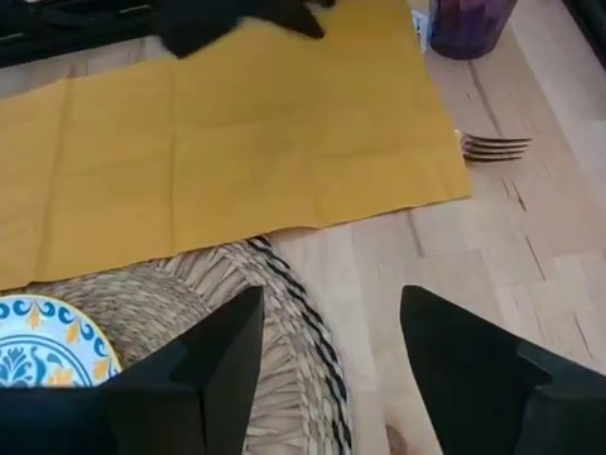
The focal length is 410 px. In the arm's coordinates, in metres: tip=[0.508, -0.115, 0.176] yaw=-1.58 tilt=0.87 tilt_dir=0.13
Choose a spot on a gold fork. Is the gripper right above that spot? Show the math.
Gold fork: pixel (496, 149)
Going straight down, the gripper lands at: (350, 389)
Error right in the image ≈ 0.124 m
Error up in the image ≈ 0.171 m
Image right, in the arm's axes = (cos(yaw), sin(yaw)) = (cos(-1.58), sin(-1.58)) = (-0.009, -1.000)
Image up, in the arm's axes = (-sin(yaw), cos(yaw)) = (1.000, -0.009)
Move = error right · image right + error up · image up = 0.124 · (-0.009, -1.000) + 0.171 · (1.000, -0.009) = (0.170, -0.126) m
New position = tip + move = (0.508, -0.115) + (0.170, -0.126) = (0.678, -0.241) m
Distance to move = √(0.170² + (-0.126)²) = 0.212 m
Lined up (within 0.02 m)? 0.212 ≥ 0.02, so no
